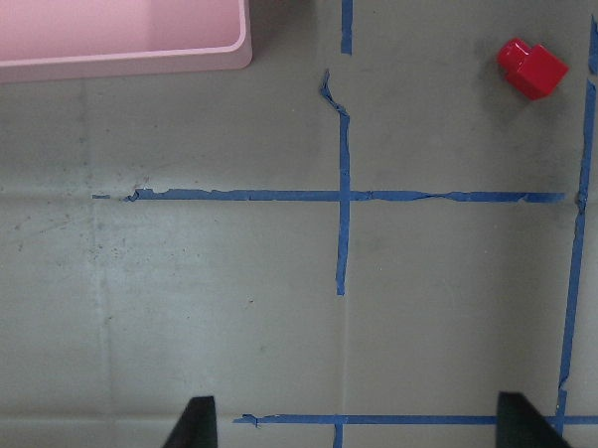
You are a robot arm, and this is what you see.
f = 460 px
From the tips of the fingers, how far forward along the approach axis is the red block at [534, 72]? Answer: 27.1 cm
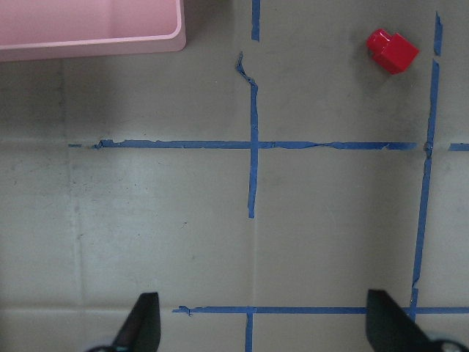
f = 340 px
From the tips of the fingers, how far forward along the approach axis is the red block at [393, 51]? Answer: 27.2 cm
